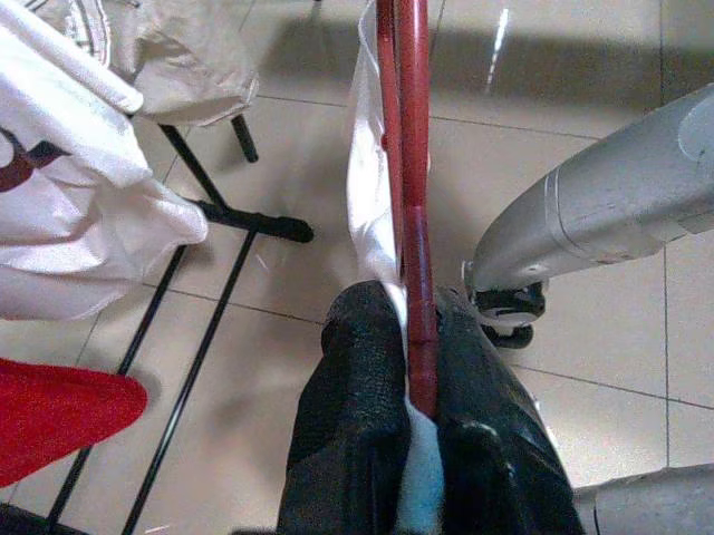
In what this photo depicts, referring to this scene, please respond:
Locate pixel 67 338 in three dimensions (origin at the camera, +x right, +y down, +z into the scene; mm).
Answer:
(-604, 145, 934)

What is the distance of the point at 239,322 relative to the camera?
0.886 m

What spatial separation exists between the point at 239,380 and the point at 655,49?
1176 millimetres

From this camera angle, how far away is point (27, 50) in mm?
344

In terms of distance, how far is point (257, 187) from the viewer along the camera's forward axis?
101.1cm

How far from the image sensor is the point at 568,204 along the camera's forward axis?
0.374m

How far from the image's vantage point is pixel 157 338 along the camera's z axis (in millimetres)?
894

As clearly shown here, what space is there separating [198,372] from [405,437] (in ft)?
2.892

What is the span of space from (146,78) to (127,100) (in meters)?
0.232

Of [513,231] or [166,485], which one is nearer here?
[513,231]

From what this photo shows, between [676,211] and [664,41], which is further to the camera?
[664,41]

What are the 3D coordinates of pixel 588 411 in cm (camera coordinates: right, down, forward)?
(40.4, 25.4, 79.8)

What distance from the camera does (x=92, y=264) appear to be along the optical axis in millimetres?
531

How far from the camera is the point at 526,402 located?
66 millimetres

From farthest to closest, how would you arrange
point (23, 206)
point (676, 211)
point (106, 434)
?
1. point (106, 434)
2. point (23, 206)
3. point (676, 211)

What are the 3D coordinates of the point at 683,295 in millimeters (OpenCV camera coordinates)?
(614, 53, 857)

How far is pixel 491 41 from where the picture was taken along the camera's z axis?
108.1cm

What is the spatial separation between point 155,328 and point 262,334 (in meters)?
0.223

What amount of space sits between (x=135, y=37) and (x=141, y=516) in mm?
767

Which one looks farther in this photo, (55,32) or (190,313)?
(190,313)

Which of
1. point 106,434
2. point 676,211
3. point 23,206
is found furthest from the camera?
point 106,434

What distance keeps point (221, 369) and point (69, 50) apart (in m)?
0.619

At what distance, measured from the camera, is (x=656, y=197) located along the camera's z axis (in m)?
0.308
